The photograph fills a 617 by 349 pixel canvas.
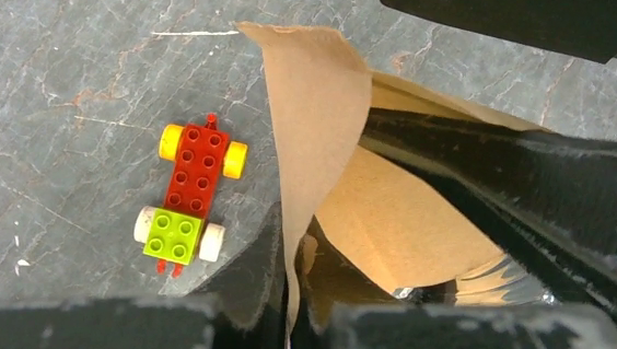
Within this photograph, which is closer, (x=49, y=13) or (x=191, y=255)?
(x=191, y=255)

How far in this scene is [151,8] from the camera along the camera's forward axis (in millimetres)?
373

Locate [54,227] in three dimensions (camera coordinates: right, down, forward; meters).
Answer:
(-0.193, 0.040, 0.354)

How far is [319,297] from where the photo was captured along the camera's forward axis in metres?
0.079

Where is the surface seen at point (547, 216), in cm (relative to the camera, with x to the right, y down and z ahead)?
(3.7, 0.6, 7.5)

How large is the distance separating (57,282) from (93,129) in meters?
0.118

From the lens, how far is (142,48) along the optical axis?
37.0 centimetres

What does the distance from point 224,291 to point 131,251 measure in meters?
0.304

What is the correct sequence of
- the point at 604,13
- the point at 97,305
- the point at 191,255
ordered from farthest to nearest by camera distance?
the point at 191,255 > the point at 604,13 > the point at 97,305

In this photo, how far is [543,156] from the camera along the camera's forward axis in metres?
0.080

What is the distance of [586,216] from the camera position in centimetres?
6.9

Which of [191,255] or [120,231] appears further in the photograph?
[120,231]

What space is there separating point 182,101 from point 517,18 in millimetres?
301

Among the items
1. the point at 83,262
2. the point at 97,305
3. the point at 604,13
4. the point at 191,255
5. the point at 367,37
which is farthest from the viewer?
the point at 367,37

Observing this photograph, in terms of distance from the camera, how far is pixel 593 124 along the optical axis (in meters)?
0.404

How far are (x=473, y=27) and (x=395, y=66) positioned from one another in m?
0.275

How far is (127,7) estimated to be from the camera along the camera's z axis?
37.1 cm

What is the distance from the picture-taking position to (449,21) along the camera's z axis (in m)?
0.121

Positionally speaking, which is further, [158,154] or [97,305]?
[158,154]

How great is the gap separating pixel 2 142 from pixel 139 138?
0.104m

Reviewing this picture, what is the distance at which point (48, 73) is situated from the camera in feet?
1.185

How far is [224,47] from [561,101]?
28.6 cm

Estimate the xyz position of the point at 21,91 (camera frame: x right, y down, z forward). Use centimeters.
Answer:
(-22.4, -6.5, 35.8)
